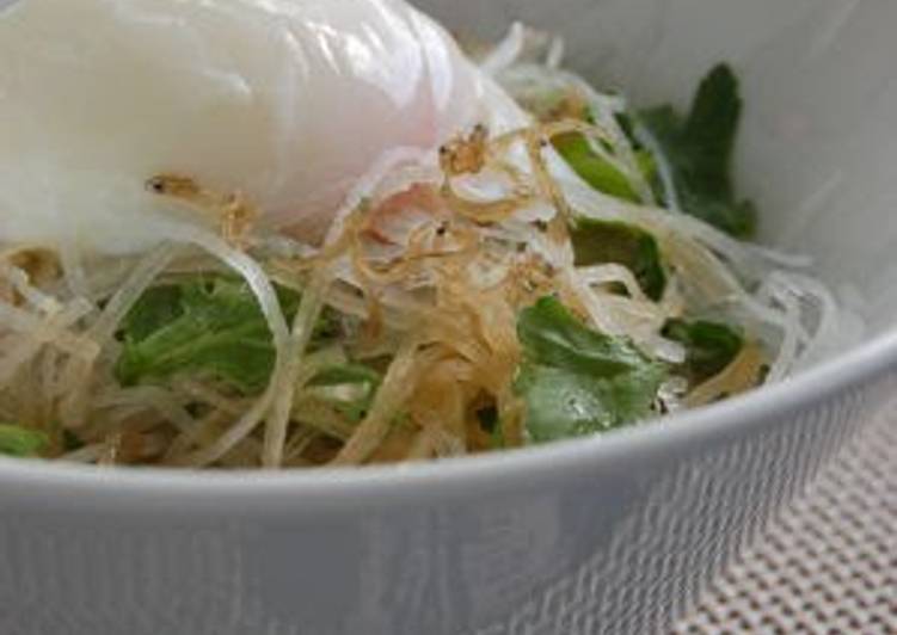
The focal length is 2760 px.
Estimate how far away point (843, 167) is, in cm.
44.8
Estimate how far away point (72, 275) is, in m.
0.386
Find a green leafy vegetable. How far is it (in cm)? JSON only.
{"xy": [202, 334], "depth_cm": 37.8}
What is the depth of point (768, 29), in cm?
47.6
